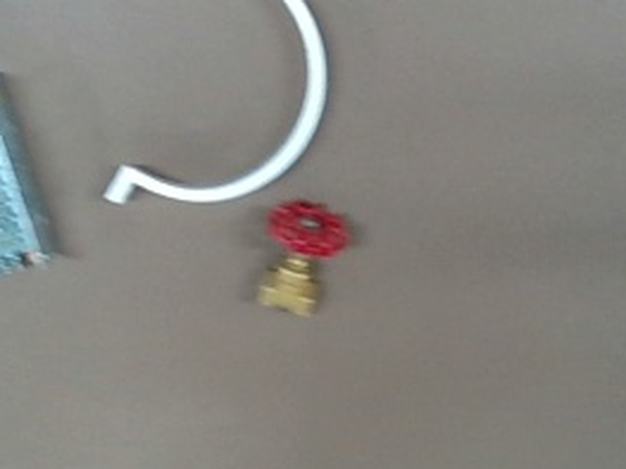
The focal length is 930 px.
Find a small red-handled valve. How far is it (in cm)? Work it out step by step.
Position in the image: (315, 234)
Edge pixels: (296, 312), (313, 203)
Span in the image = √((313 - 296)² + (312 - 203)²) = 110 px
Physical span ≈ 7.3 cm
Distance = focal length × physical span / span in the image = 930 × 7.3 / 110 = 61.7 cm
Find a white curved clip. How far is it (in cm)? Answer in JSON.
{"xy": [132, 179], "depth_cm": 59.4}
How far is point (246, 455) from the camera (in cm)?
66.4
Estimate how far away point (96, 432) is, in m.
0.659
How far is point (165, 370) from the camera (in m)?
0.649
